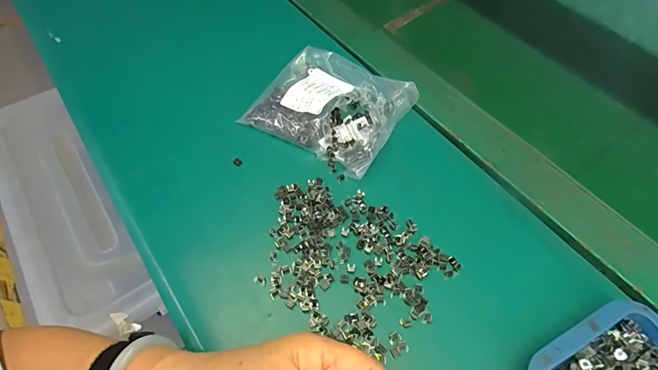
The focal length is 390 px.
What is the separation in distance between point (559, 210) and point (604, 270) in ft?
0.192

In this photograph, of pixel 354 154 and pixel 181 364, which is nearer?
pixel 181 364

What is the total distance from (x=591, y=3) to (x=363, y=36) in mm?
318

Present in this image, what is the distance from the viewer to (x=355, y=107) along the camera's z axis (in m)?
0.419

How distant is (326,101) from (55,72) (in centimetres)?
90.7

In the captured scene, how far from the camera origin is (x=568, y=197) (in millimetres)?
351

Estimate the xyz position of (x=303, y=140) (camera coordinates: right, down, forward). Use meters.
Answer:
(-0.025, -0.044, 0.383)

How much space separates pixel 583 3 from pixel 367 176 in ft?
1.383

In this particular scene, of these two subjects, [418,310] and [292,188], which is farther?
[292,188]

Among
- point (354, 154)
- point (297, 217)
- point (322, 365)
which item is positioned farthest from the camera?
point (354, 154)

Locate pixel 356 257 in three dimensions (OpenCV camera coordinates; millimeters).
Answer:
(23, 60, 321)

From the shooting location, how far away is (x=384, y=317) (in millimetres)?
295

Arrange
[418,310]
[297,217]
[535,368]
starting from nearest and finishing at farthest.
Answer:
1. [535,368]
2. [418,310]
3. [297,217]

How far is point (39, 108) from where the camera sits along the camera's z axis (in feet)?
2.812

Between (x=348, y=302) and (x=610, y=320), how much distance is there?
0.621 feet

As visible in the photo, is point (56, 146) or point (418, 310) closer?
point (418, 310)

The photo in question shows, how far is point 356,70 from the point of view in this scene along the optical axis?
41.1 centimetres

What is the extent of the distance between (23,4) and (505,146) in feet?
3.081

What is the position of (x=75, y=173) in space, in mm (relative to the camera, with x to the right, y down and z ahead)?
(-507, -23, 770)

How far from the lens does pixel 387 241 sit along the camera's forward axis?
329 millimetres

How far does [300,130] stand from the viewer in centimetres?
37.8

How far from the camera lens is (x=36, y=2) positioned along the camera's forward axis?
79.3cm

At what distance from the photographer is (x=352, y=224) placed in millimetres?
338
